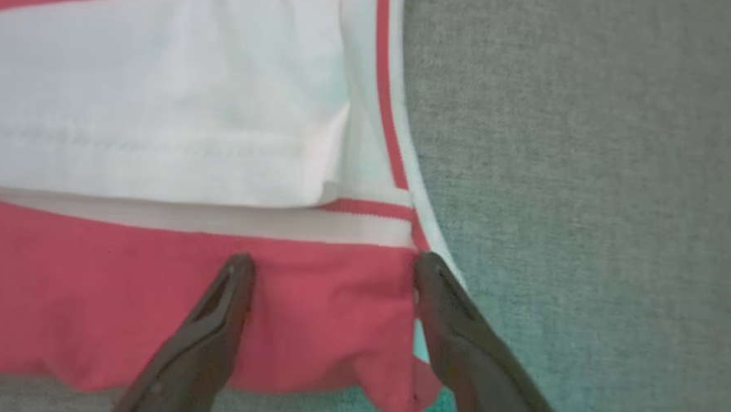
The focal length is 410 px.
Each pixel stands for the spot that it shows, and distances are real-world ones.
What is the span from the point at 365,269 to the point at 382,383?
0.094ft

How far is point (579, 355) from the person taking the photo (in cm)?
11.0

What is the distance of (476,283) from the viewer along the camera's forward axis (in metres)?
0.109

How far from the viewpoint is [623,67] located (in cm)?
12.9

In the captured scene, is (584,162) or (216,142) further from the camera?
(584,162)

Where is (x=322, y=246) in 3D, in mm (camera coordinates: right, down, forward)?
(-11, 11, 103)

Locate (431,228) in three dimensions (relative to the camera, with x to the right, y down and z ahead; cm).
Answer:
(1.7, 0.6, 10.8)

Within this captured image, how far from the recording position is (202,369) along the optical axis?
2.78 inches

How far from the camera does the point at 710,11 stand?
0.139 m

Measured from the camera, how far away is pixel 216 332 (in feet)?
0.252

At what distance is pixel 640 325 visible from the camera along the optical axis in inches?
4.49

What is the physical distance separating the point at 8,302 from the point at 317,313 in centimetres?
7.8

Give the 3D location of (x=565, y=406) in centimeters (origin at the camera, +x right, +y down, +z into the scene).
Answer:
(5.2, 5.3, 10.7)

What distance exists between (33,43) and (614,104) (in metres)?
0.160

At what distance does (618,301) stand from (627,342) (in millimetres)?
11

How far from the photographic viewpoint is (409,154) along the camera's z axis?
0.364ft

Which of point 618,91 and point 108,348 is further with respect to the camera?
point 618,91

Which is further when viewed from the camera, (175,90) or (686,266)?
(686,266)

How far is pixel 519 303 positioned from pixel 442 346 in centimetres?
3.7

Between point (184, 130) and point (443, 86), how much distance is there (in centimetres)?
7.0

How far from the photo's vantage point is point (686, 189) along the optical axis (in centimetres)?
12.4
